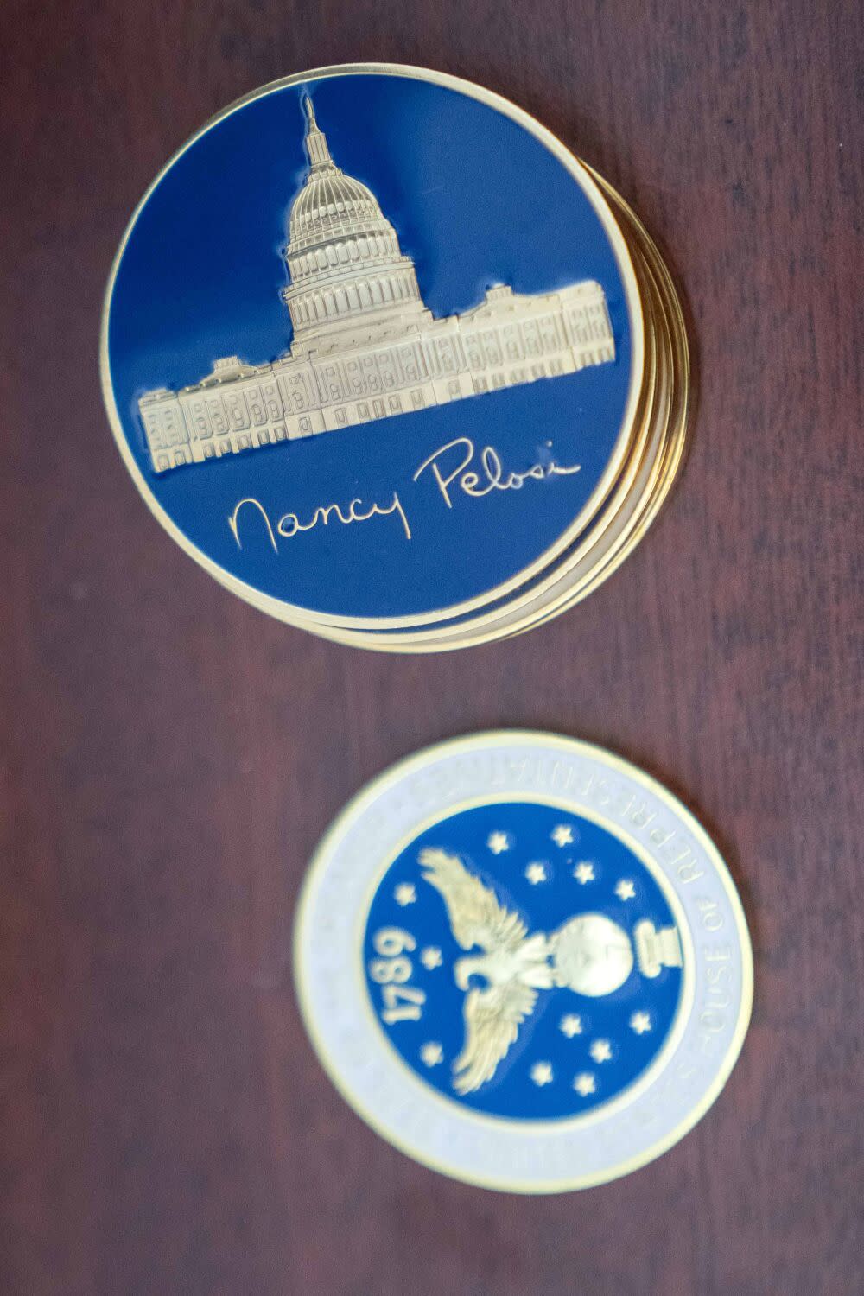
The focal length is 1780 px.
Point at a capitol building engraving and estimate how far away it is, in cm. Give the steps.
Position in the image: (368, 336)
Endpoints: (139, 402), (597, 285)
Apparent size = √((597 - 139)² + (402 - 285)²) = 473 px
Real size ≈ 3.8 cm
Distance from the camera = focal length · real size / apparent size = 1780 · 3.8 / 473 = 14.3 cm
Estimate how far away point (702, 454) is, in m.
0.142
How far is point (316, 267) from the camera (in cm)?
14.3
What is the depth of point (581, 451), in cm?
13.9
